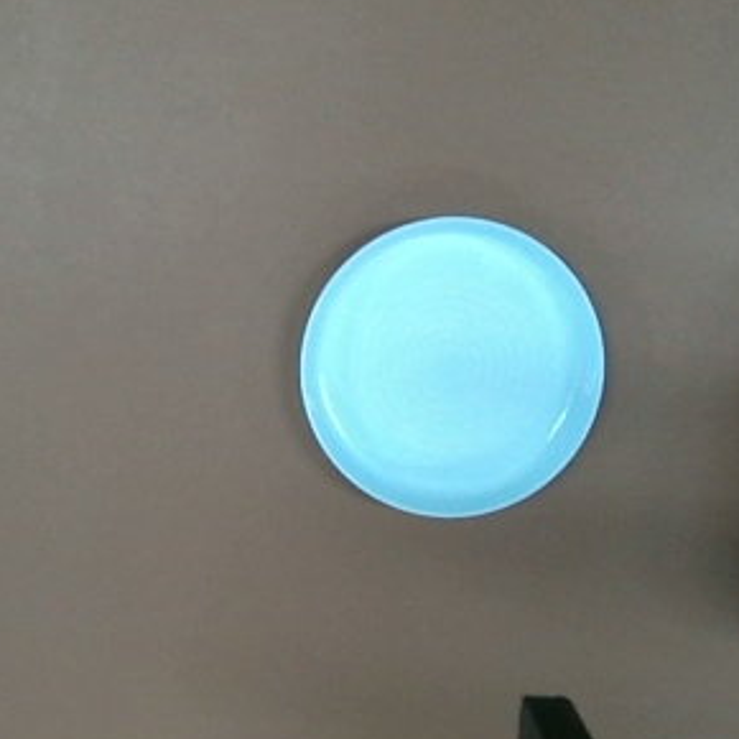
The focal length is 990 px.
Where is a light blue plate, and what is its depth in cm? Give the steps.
Location: (452, 342)
Endpoints: (301, 366), (602, 366)
Apparent span = 602 - 301 = 301 px
True span ≈ 18.5 cm
Distance = focal length × true span / apparent span = 990 × 18.5 / 301 = 60.8 cm
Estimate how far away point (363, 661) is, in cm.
65.3
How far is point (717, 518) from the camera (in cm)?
63.5
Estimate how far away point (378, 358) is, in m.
0.619
